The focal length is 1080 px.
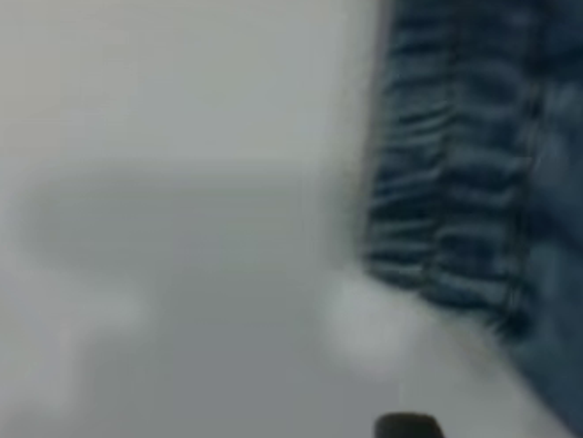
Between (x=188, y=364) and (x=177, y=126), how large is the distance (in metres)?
0.064

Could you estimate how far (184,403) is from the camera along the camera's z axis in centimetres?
28.7

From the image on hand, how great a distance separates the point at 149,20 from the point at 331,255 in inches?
3.13

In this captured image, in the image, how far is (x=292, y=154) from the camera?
0.959 feet

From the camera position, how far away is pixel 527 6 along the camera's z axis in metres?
0.278

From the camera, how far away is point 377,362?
11.46 inches

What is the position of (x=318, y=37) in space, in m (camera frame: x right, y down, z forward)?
(0.007, -0.049, 0.295)

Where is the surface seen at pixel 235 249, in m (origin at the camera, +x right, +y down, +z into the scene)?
(-0.015, 0.008, 0.290)

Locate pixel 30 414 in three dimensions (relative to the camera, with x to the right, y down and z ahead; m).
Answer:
(-0.068, 0.051, 0.283)

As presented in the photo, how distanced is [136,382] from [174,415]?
1.3 centimetres

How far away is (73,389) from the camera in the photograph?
0.284 meters

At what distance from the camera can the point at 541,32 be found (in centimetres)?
28.0

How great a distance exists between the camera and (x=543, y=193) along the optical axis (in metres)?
0.284

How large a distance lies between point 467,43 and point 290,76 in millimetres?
48

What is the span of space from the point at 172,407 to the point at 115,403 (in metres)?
0.015

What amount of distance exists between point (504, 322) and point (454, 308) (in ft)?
0.044

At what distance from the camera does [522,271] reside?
0.928 feet

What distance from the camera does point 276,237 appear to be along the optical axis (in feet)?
0.954
